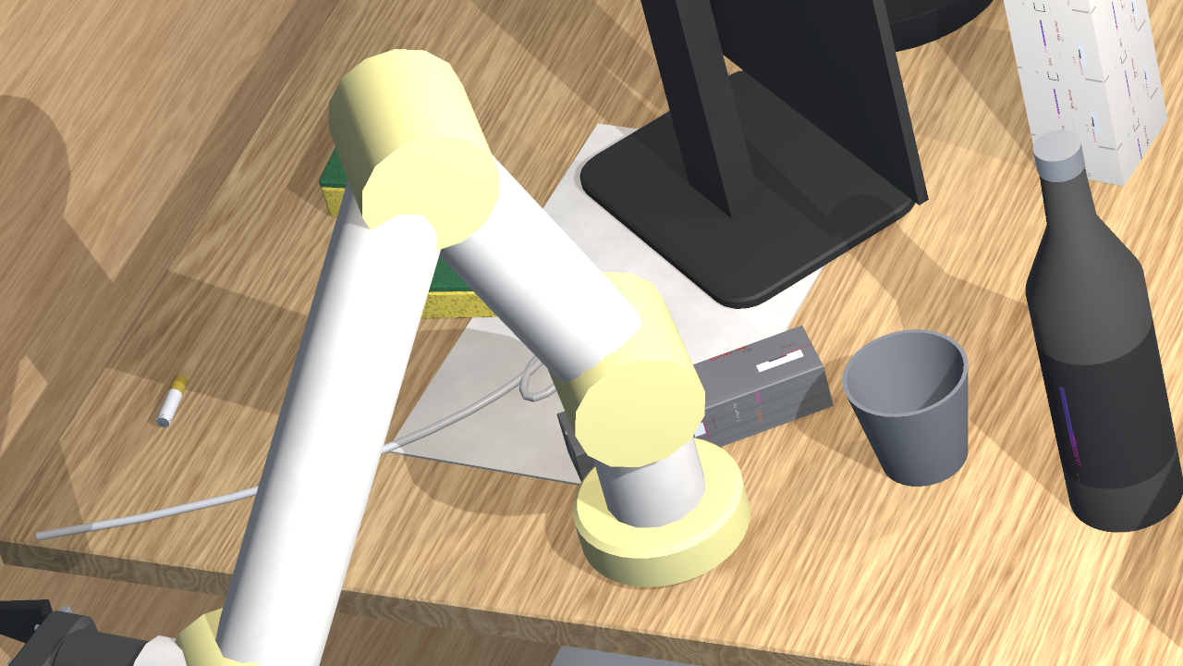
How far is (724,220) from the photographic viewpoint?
3.659 m

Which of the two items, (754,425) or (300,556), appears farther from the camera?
(754,425)

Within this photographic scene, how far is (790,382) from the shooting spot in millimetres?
3480

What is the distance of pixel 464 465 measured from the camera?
3543mm

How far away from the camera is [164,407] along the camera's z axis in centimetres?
364.1

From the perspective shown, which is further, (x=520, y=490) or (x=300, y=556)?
(x=520, y=490)

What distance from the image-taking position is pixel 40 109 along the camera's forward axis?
374.2 centimetres

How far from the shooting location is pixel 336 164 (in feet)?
12.347

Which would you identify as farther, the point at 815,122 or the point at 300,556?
the point at 815,122

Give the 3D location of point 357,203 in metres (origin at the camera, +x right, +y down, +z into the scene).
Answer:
(-0.145, -0.080, 3.174)

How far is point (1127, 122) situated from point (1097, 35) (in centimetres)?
9.4

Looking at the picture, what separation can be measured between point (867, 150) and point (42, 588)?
766 mm

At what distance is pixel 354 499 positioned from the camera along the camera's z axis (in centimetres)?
318.5

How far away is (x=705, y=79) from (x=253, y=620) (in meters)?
0.610

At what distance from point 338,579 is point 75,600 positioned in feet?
2.332

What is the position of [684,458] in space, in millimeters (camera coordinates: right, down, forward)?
(61, 82, 3380)

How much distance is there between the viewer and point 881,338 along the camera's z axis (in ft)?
11.263

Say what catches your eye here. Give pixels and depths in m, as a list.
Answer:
- cup (912, 403): 3.461 m
- monitor (753, 154): 3.707 m
